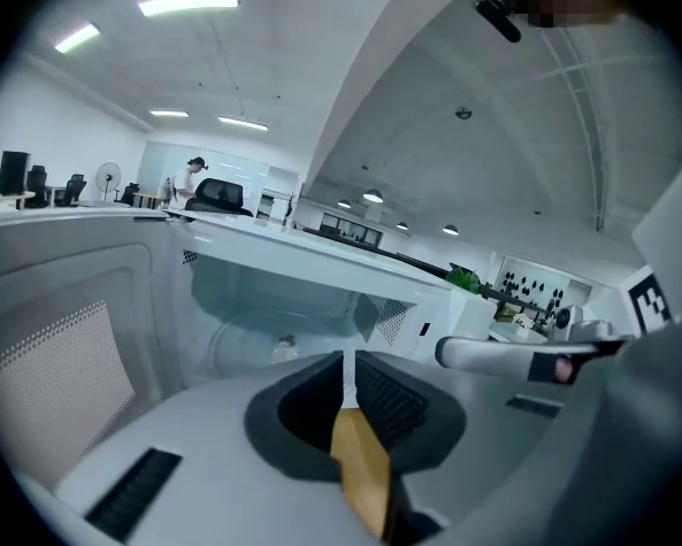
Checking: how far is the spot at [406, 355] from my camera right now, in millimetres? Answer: 235 mm
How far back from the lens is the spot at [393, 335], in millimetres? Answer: 241 mm
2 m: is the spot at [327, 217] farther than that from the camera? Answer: yes
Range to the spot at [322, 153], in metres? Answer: 2.256 m
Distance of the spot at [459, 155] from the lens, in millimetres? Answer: 2074 mm
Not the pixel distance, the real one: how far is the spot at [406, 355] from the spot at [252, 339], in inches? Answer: 10.7 in
